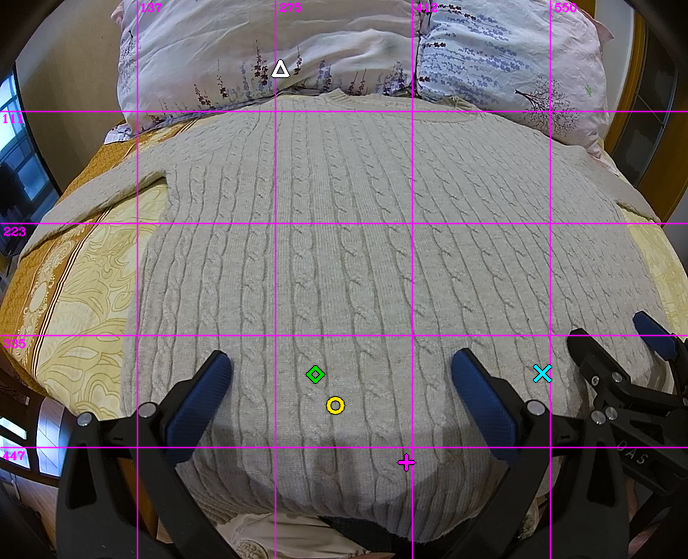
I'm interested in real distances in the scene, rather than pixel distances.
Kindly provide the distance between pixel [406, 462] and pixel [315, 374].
55 millimetres.
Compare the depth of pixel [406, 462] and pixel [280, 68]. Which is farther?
Pixel [280, 68].
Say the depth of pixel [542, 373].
103 millimetres.
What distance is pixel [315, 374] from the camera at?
108 millimetres.
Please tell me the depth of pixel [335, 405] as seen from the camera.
101 millimetres.
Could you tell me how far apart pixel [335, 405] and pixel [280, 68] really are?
405 millimetres.
